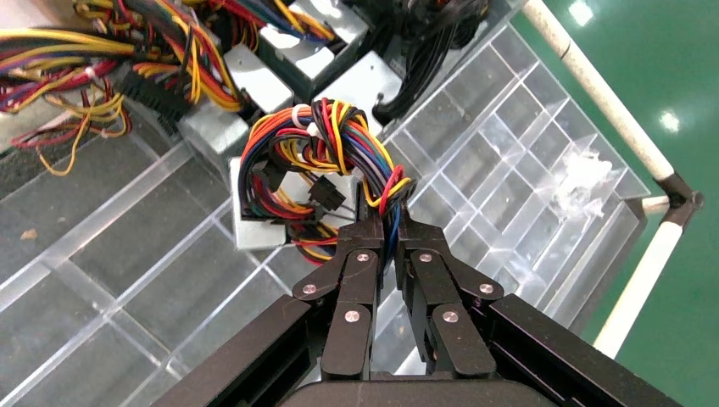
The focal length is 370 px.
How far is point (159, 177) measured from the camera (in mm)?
411

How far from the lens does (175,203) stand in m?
0.41

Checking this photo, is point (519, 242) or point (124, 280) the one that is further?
point (519, 242)

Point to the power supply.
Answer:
[272,213]

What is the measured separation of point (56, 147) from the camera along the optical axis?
0.37 meters

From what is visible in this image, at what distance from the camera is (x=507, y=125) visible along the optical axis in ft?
1.90

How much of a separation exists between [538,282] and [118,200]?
0.57 m

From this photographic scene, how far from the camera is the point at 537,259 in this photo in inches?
22.20

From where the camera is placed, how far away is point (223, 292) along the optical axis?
42.0 cm

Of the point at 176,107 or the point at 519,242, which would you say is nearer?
the point at 176,107

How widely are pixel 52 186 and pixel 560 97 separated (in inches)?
27.54

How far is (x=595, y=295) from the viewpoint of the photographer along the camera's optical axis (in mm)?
596

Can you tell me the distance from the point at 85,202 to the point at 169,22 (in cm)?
25.6

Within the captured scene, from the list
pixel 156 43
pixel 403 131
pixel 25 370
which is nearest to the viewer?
pixel 156 43

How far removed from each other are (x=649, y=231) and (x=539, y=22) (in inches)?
16.32

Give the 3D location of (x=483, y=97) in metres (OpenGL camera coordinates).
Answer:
(0.188, 0.171, -0.570)

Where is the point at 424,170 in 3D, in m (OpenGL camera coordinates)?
(0.087, 0.052, -0.520)

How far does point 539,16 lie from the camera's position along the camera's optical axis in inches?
21.43
